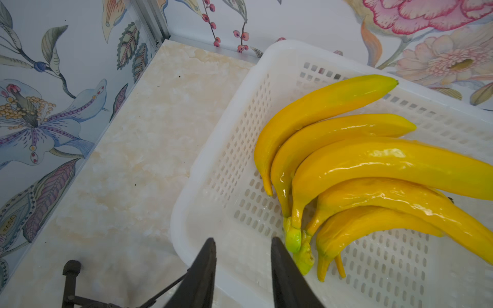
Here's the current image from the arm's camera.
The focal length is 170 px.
**Question:** Vertical offset of the white basket at (242, 89) w.r.t. gripper axis, end-effector frame. Tell me briefly.
**Answer:** 5.6 cm up in the wrist view.

**Question:** Estimate how far the white basket at (242, 89) sits to the left or right of the gripper tips. Tell me briefly.
**Answer:** 0.2 cm to the left, roughly.

**Question:** how far do I still have to push forward to be even with the white basket at (242, 89)
Tell me briefly.
**Answer:** Around 14.2 cm to go.

